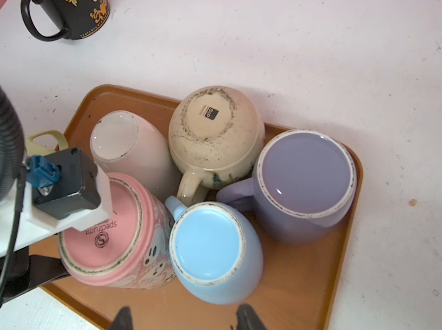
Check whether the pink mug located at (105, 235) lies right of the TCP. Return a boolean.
false

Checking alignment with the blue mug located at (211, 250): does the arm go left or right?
Right for the blue mug located at (211, 250).

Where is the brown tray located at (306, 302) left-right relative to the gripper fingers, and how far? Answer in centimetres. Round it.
I'd say 12cm right.

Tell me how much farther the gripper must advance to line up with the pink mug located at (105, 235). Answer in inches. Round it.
That'd be 4in.

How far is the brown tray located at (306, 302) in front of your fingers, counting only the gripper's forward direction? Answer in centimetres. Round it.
12cm along the approach axis.

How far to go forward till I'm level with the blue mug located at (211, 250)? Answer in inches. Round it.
Still 4in.

